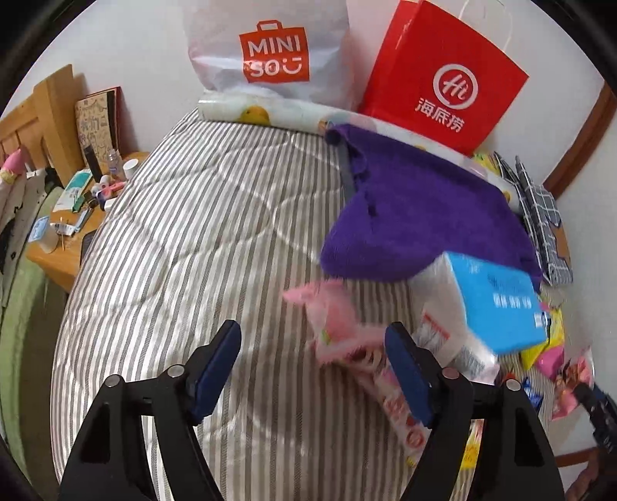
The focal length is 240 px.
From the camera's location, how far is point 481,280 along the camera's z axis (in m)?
0.153

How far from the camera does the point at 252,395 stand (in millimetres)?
133

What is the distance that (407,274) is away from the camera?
0.196 m

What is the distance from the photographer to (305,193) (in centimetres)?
24.0

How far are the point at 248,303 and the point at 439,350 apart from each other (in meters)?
0.135

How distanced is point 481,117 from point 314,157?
321mm

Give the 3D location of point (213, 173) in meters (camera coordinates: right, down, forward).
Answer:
(-0.107, -0.096, 0.227)

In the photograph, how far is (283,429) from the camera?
4.89 inches

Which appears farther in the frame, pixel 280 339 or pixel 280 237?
pixel 280 237

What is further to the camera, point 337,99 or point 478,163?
point 478,163

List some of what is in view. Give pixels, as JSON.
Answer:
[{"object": "blurred pink packet", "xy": [336, 328]}]

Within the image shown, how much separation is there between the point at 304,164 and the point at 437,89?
264 millimetres

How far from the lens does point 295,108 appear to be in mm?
270

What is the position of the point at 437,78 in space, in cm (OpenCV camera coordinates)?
(19.5, -28.8, 24.9)

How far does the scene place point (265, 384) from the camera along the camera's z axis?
139 mm

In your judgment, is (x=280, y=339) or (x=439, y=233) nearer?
(x=280, y=339)

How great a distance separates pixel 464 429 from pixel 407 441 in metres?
0.105

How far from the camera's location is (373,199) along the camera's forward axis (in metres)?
0.252
